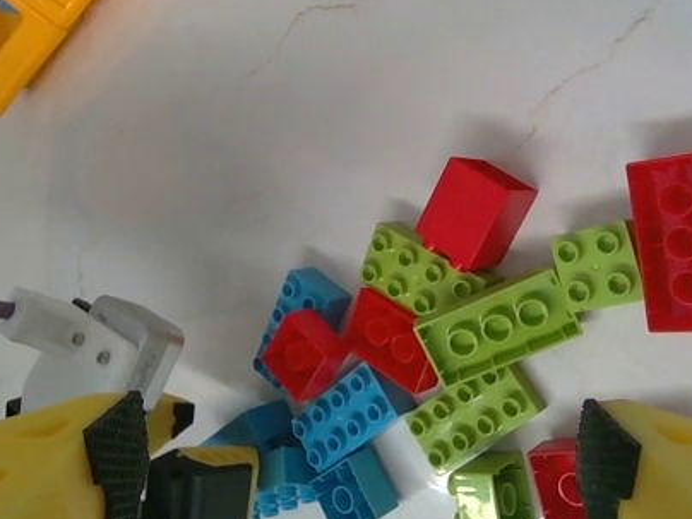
Query: Hooking the red lego seen at column 686, row 230 and towing it rightward across the picture would take it which way, away from the centre or toward the centre?
Result: Away from the centre.
Query: Which horizontal direction in the camera image points from the blue lego seen at column 362, row 405 toward the red lego seen at column 686, row 230: right or left?
Result: Right.
